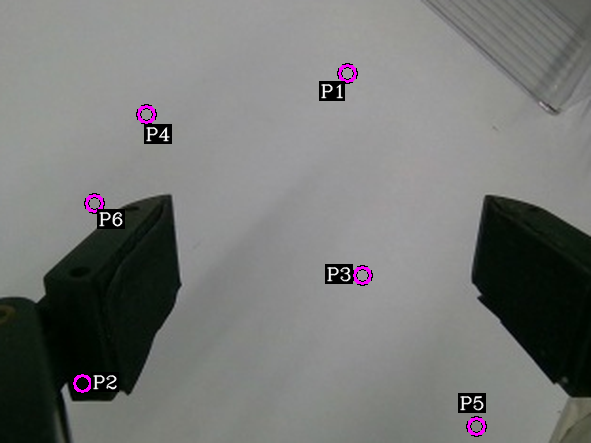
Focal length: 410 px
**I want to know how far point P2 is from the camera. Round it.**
approximately 7 cm

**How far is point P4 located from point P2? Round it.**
approximately 16 cm

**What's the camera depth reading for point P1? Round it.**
approximately 25 cm

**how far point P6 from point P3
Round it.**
approximately 13 cm

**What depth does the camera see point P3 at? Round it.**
approximately 21 cm

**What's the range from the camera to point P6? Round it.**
approximately 19 cm

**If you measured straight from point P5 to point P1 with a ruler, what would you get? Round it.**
approximately 21 cm

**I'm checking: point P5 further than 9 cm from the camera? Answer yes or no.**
yes

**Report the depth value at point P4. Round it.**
approximately 21 cm

